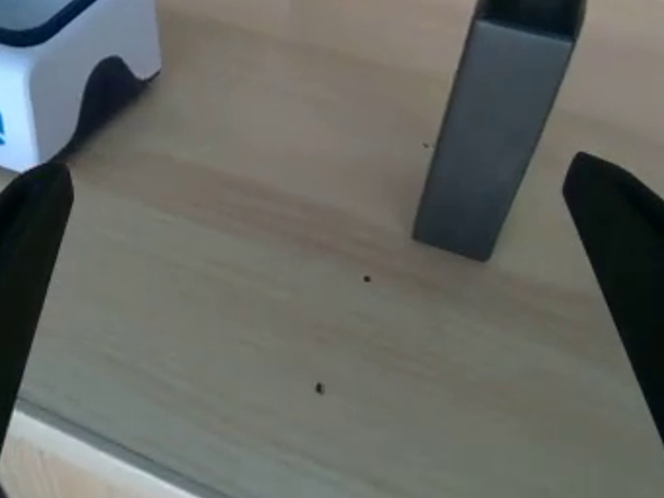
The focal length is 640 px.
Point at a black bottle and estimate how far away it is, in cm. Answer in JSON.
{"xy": [532, 4], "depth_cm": 20.2}
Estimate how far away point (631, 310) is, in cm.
9.3
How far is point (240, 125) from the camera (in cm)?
33.0
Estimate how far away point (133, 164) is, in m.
0.299
